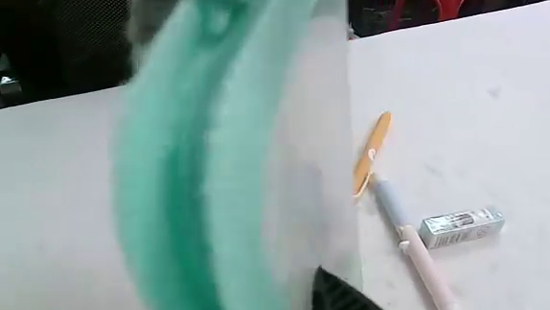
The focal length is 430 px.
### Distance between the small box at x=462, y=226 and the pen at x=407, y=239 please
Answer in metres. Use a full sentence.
The small box and the pen are 0.040 m apart.

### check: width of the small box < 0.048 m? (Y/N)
Y

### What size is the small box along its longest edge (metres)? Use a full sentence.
The real-world length of the small box comes to approximately 0.060 m.

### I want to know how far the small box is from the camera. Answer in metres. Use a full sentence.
The image puts the small box at a depth of 0.305 m.

